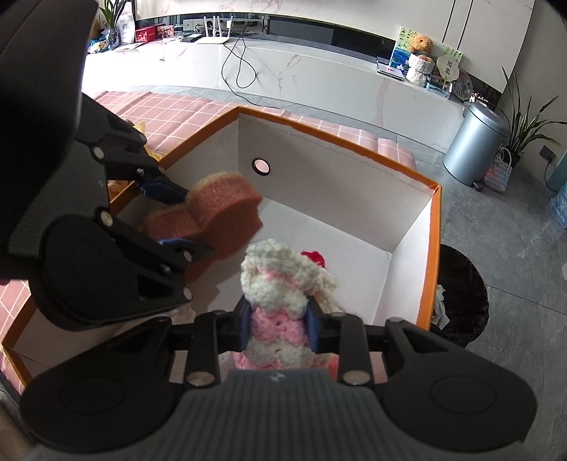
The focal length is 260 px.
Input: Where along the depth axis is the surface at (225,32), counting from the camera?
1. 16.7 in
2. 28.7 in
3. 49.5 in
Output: 3
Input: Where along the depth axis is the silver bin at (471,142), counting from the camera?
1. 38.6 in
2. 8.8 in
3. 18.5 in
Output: 1
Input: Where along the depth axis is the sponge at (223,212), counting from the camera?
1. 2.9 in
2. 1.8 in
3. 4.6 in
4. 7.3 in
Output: 4
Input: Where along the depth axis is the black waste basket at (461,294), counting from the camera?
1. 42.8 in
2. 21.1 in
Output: 2
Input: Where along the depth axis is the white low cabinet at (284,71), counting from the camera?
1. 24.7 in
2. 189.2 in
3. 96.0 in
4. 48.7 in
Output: 4
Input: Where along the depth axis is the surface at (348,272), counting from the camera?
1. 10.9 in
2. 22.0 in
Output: 1
